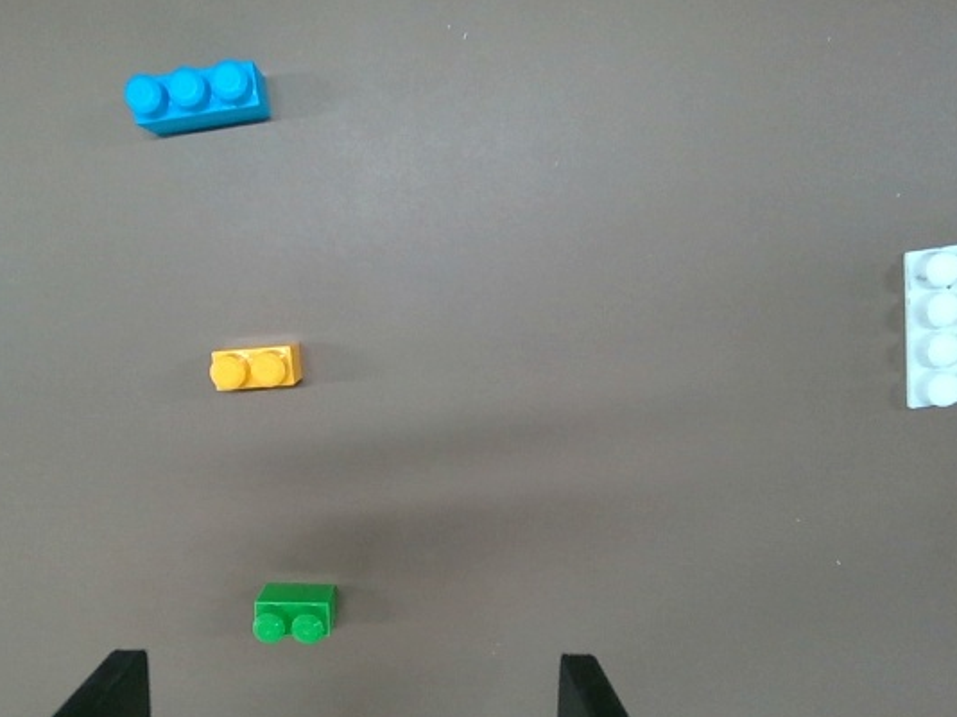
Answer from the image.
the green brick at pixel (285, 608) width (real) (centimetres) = 6
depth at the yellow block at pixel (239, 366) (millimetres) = 533
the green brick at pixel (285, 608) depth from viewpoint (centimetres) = 58
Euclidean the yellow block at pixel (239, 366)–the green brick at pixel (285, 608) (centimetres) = 21
